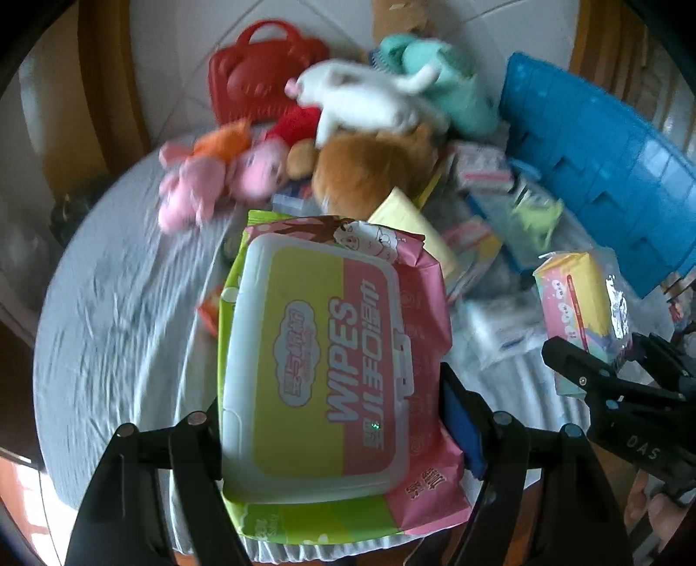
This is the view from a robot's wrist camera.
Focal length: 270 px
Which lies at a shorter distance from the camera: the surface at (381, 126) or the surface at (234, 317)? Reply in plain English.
Looks like the surface at (234, 317).
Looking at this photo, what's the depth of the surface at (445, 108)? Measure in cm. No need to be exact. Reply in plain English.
Its depth is about 31cm.
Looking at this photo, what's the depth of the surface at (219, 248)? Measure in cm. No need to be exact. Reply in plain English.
That's 28cm.
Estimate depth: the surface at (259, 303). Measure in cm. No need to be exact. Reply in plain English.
About 8cm.
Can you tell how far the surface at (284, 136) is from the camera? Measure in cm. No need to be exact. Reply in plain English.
I'd estimate 32cm.
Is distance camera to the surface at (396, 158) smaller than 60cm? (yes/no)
yes
